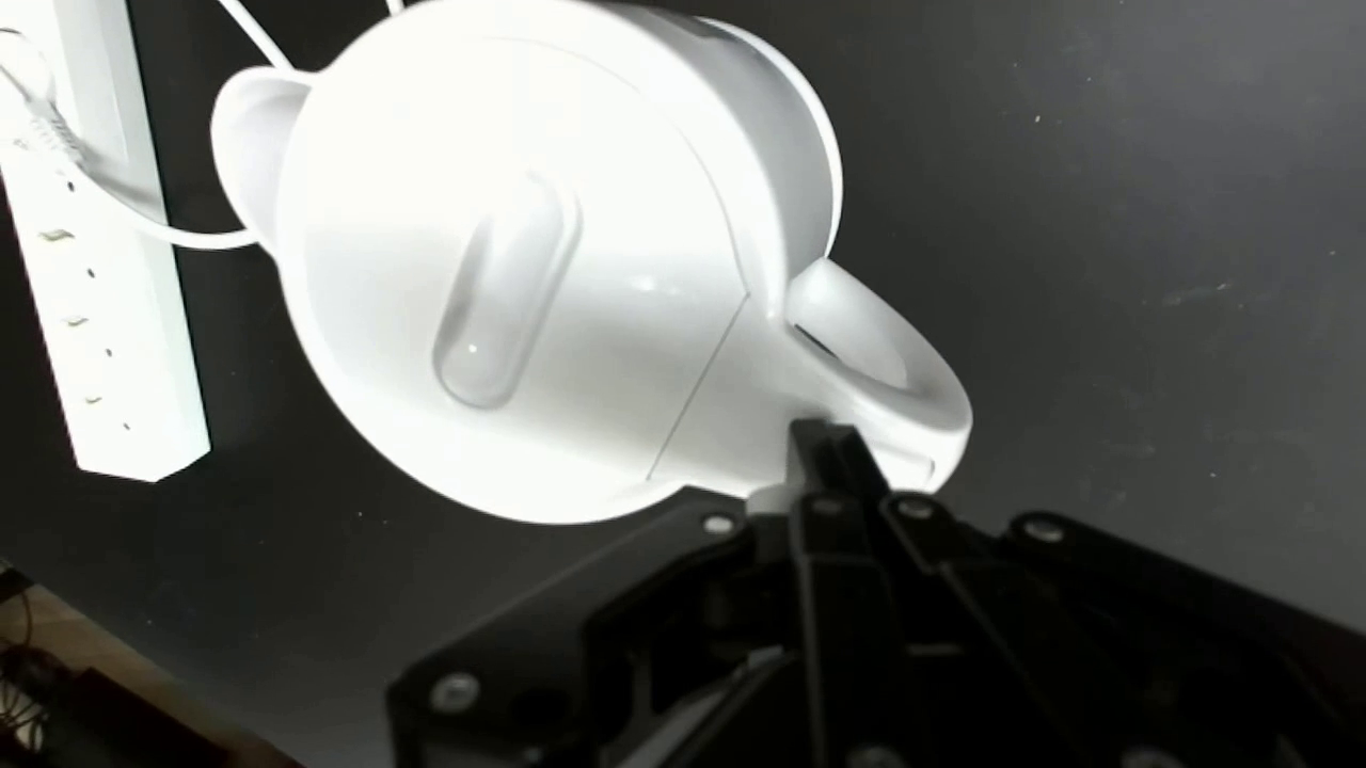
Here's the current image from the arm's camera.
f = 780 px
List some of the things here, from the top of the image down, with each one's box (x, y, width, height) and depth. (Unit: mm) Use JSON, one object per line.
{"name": "white electric kettle", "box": [211, 0, 760, 524], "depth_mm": 174}
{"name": "white power strip", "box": [0, 0, 209, 481], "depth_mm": 393}
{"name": "white power cord", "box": [0, 0, 404, 251], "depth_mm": 352}

